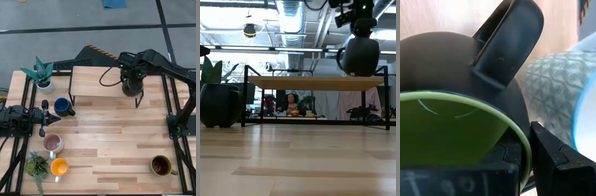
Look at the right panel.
For my depth test, please say which of the spot at pixel (458,32) and the green mug at (430,135) is the farther object.
1) the spot at pixel (458,32) 2) the green mug at (430,135)

1

Depth of the spot at pixel (416,58) from the viewer?
1) 22.9 cm 2) 8.2 cm 3) 13.7 cm

2

Which has the larger depth value, the spot at pixel (426,31) or the spot at pixel (408,63)?
1) the spot at pixel (426,31) 2) the spot at pixel (408,63)

1

Distance of the spot at pixel (452,37) relative to the green mug at (430,135)?
1) 14.2 cm 2) 8.4 cm 3) 5.0 cm

2

the depth at the spot at pixel (452,37)?
1) 6.9 cm 2) 10.4 cm

2

Using depth, how far is the spot at pixel (469,91) from the spot at pixel (458,32)?
1) 16.0 cm 2) 25.3 cm

2

Please report the distance between the lens and the spot at pixel (469,91).
1) 5.0 cm 2) 7.2 cm

2

What is the depth value of the spot at pixel (414,114)?
1) 25.3 cm 2) 14.5 cm

2

